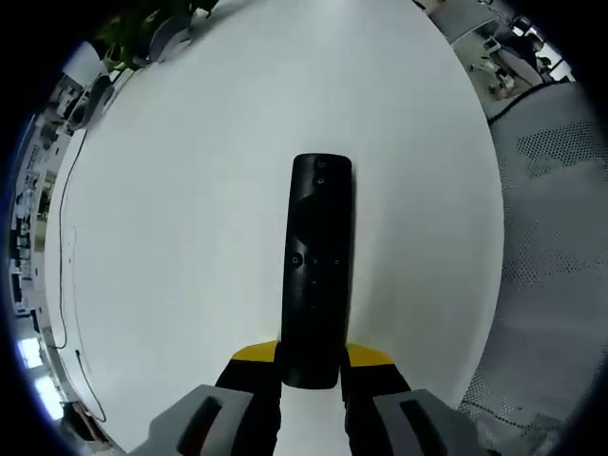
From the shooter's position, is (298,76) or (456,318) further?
(298,76)

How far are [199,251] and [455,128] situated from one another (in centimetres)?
23.9

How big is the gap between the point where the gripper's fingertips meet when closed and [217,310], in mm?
67

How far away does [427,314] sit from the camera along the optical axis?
11.7cm

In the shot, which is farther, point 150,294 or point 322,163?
point 150,294

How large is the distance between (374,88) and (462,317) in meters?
0.203

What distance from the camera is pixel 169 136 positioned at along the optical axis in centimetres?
13.9

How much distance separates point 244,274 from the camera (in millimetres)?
126

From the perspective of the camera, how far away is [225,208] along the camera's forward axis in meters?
0.129

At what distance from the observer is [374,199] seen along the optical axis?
0.125 metres

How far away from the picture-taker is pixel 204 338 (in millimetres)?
124

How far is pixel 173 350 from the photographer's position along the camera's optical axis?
0.408 feet

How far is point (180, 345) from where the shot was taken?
0.124 metres

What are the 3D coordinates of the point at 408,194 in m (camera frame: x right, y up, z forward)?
(0.065, 0.034, 0.124)

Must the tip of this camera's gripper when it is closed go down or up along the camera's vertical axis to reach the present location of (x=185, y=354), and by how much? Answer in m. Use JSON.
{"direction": "down", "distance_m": 0.042}

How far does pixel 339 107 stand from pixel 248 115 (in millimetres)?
75

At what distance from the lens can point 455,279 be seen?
11.8 centimetres

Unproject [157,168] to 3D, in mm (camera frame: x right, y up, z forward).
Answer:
(-150, 72, 137)

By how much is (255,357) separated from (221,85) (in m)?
0.234

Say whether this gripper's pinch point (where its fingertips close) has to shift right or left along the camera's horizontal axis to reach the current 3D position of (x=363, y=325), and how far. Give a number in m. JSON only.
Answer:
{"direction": "right", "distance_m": 0.034}

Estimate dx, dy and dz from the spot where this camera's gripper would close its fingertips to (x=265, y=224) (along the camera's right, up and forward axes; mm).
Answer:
(-29, 63, 3)

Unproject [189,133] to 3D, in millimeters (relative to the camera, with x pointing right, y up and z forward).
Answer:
(-115, 103, 137)

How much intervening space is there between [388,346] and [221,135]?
20.4 cm
